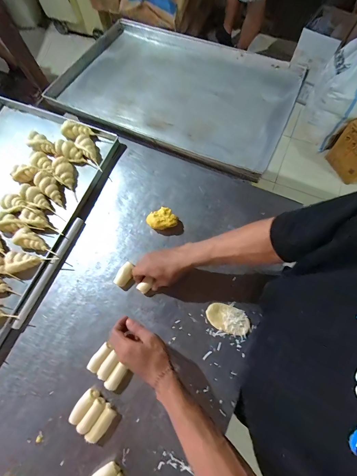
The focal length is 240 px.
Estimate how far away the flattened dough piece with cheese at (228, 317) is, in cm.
53.1
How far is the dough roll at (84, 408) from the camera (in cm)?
48.5
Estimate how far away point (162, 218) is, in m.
0.580
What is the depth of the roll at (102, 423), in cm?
47.3
